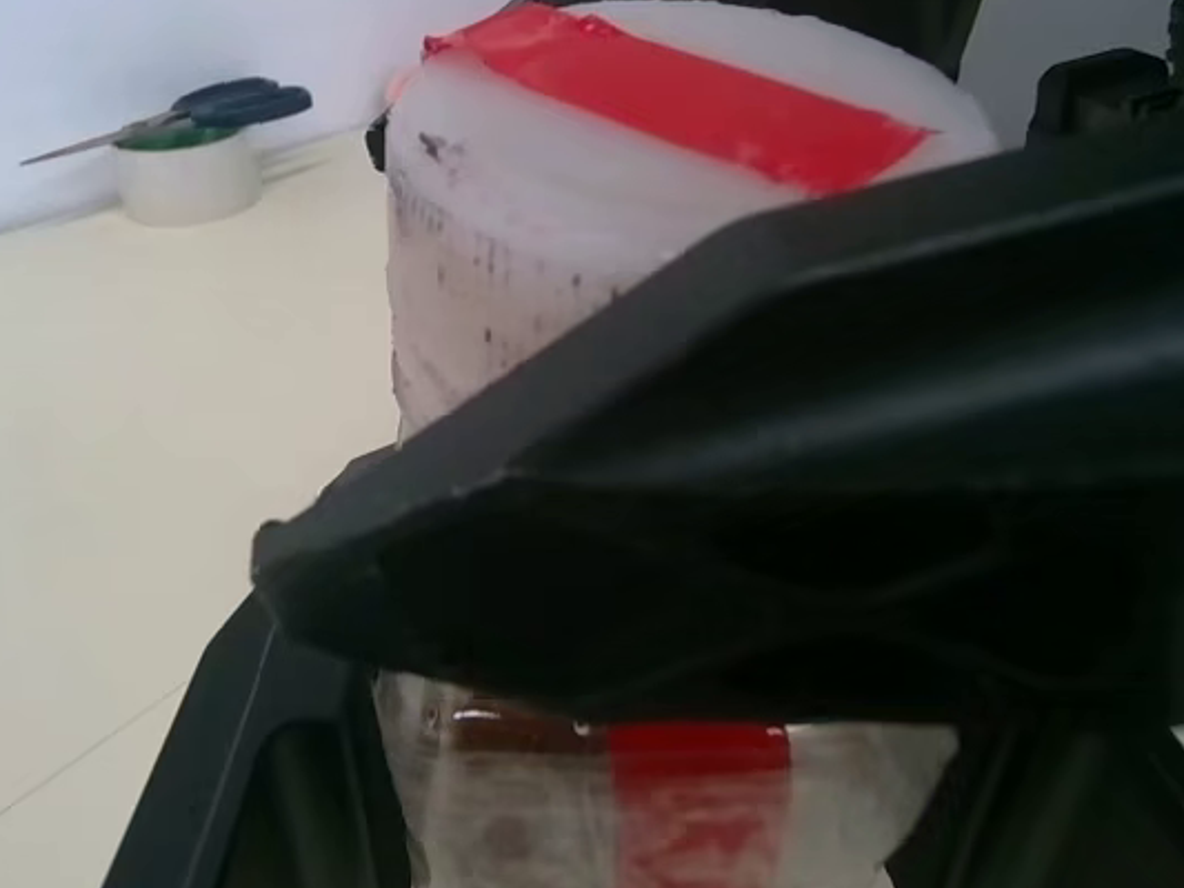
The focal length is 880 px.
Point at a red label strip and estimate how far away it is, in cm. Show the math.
Position in the image: (700, 789)
Endpoints: (616, 818), (785, 818)
Size in the image = 785 - 616 = 169 px
Physical size: about 1.2 cm
Depth = focal length * physical size / size in the image = 880 * 1.2 / 169 = 6.2 cm
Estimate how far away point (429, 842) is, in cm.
6.7
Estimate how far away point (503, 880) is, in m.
0.067
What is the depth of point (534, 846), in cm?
6.5
